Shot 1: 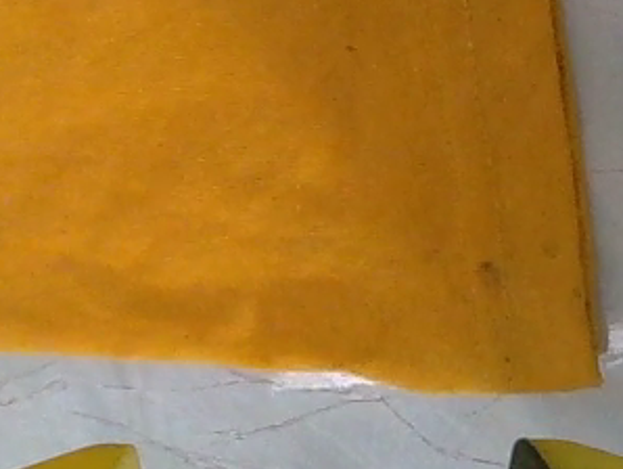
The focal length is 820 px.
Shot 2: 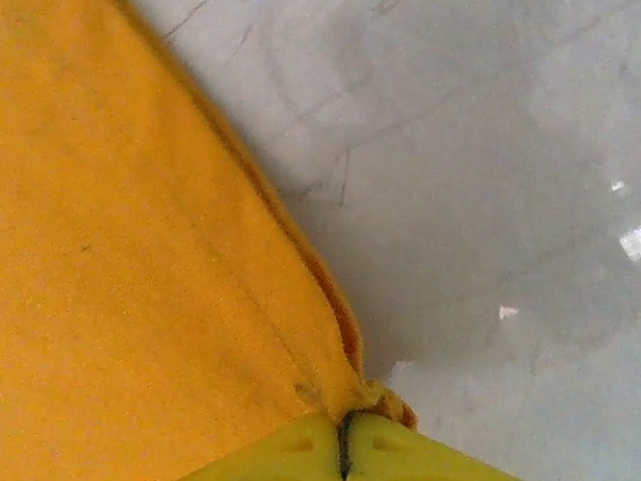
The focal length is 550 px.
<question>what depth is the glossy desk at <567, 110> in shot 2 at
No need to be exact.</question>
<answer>Its depth is about 0.08 m.</answer>
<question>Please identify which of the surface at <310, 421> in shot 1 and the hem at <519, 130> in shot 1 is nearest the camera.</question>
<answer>The closer one is the hem at <519, 130> in shot 1.</answer>
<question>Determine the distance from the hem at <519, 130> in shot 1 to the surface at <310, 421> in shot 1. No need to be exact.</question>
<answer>It comes to 0.08 m.</answer>
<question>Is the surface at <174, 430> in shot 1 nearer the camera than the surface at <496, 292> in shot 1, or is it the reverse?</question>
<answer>Should be the surface at <496, 292> in shot 1.</answer>
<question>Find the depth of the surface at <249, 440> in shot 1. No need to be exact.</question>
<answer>That's 0.19 m.</answer>
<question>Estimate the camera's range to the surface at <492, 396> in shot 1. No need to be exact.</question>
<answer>It's about 0.16 m away.</answer>
